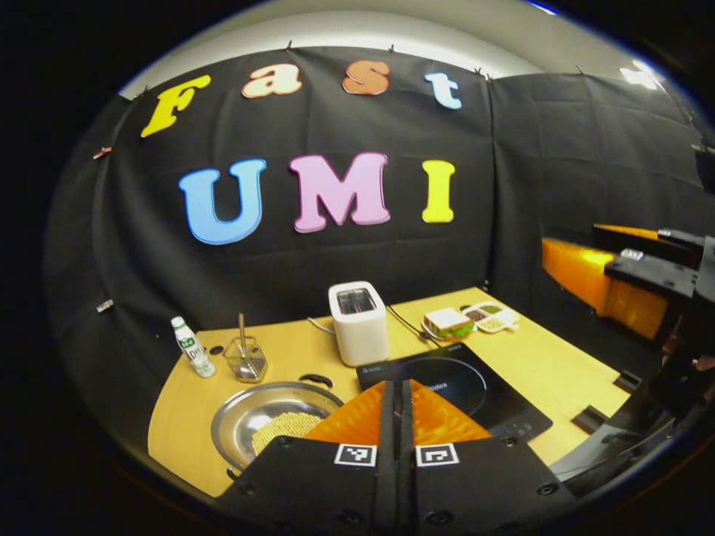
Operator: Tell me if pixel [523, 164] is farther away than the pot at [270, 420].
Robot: Yes.
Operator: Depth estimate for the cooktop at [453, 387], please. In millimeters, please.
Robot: Looks like 354 mm.
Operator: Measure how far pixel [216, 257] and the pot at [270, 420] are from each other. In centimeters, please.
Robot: Around 66.5 cm, point to point.
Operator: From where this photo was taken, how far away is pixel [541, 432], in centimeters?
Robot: That's 19.4 cm.
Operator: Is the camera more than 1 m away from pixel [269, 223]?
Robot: No.
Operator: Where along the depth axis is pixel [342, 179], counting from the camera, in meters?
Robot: 0.825 m or so.
